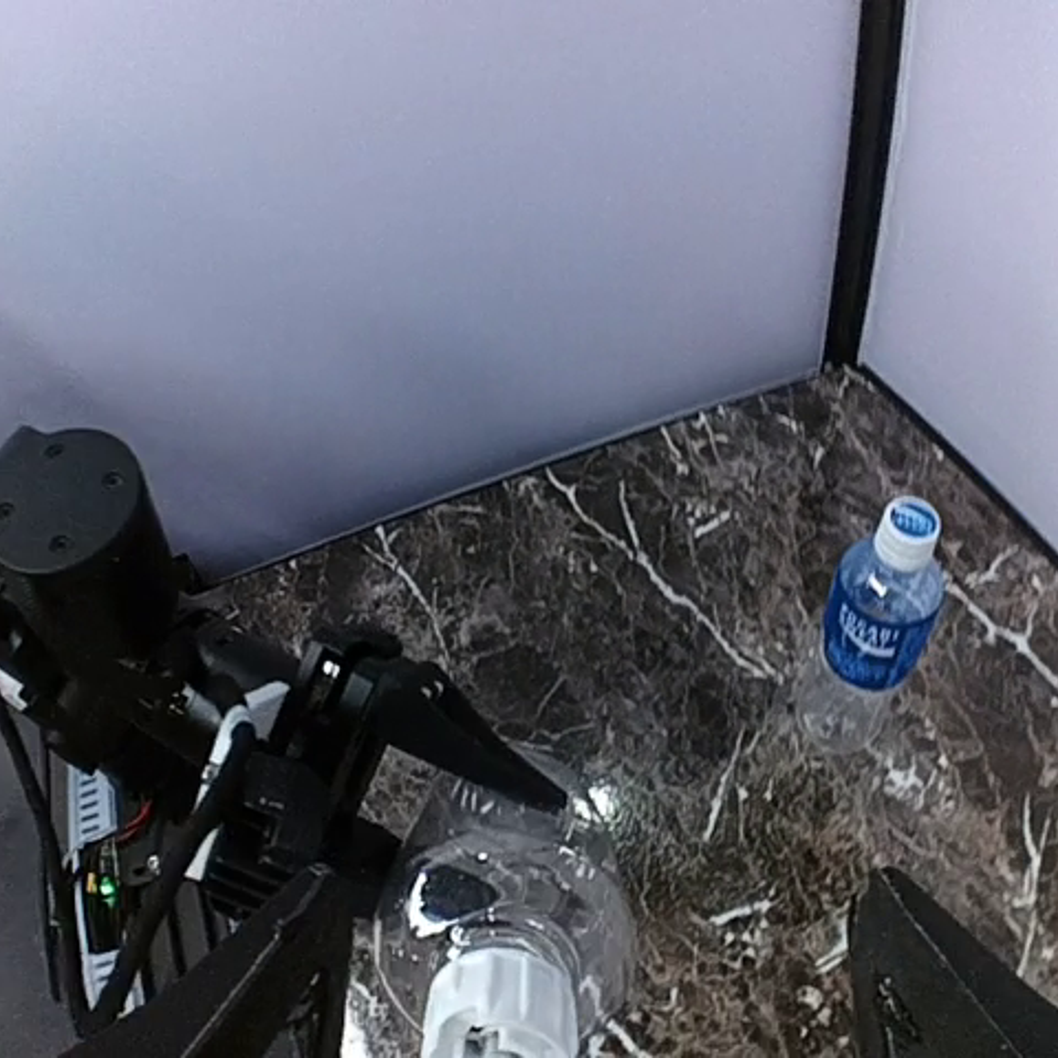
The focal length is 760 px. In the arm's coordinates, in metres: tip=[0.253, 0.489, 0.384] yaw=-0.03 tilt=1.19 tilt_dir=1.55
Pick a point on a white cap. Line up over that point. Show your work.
White cap: at (499, 1015)
Going straight down, the gripper lands at: (629, 1053)
Error right in the picture ≈ -0.023 m
Error up in the picture ≈ -0.010 m, after correcting for the viewing angle (in raw pixels, the point is above the landing spot)
Picture right, in the arm's axes = (cos(yaw), sin(yaw)) = (cos(-0.03), sin(-0.03)) = (1.000, -0.030)
Picture up, in the arm's axes = (-sin(yaw), cos(yaw)) = (0.030, 1.000)
Move = error right × picture right + error up × picture up = -0.023 × (1.000, -0.030) + (-0.010) × (0.030, 1.000) = (-0.023, -0.009) m
New position = tip + move = (0.253, 0.489) + (-0.023, -0.009) = (0.230, 0.480) m
Distance to move = √((-0.023)² + (-0.009)²) = 0.025 m
Lined up to begin with (within 0.02 m)? 0.025 ≥ 0.02, so no
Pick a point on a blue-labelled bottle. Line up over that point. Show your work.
Blue-labelled bottle: at (880, 618)
Going straight down, the gripper lands at: (629, 1053)
Error right in the picture ≈ 0.135 m
Error up in the picture ≈ 0.192 m
Picture right, in the arm's axes = (cos(yaw), sin(yaw)) = (cos(-0.03), sin(-0.03)) = (1.000, -0.030)
Picture up, in the arm's axes = (-sin(yaw), cos(yaw)) = (0.030, 1.000)
Move = error right × picture right + error up × picture up = 0.135 × (1.000, -0.030) + 0.192 × (0.030, 1.000) = (0.141, 0.188) m
New position = tip + move = (0.253, 0.489) + (0.141, 0.188) = (0.394, 0.677) m
Distance to move = √(0.141² + 0.188²) = 0.235 m
Lined up to begin with (within 0.02 m)? 0.235 ≥ 0.02, so no
